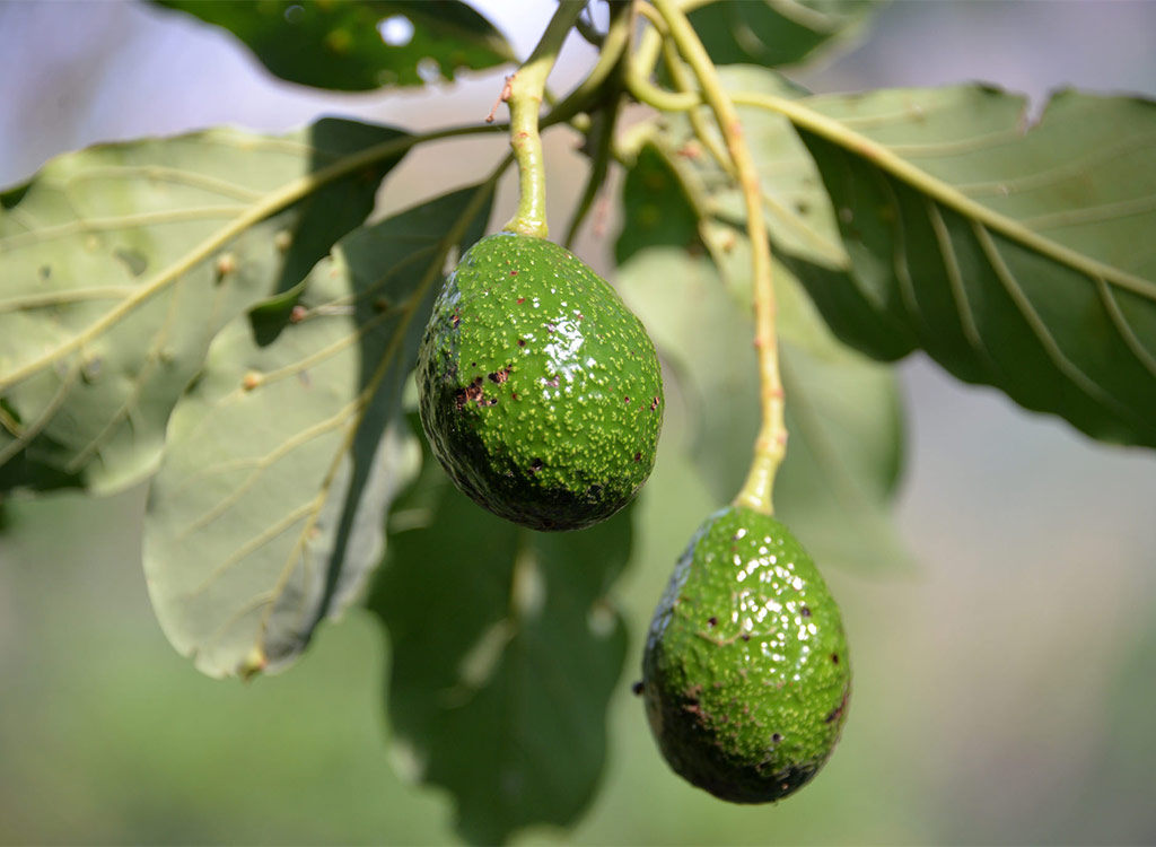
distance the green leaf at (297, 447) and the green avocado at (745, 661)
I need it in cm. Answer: Looks like 17.4 cm.
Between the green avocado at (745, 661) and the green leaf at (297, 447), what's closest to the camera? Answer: Pretty sure it's the green avocado.
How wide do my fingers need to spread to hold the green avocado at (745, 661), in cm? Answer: I'd put it at 6.1 cm.
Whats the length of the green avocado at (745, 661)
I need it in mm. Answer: Roughly 88 mm.
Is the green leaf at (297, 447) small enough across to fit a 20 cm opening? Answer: yes
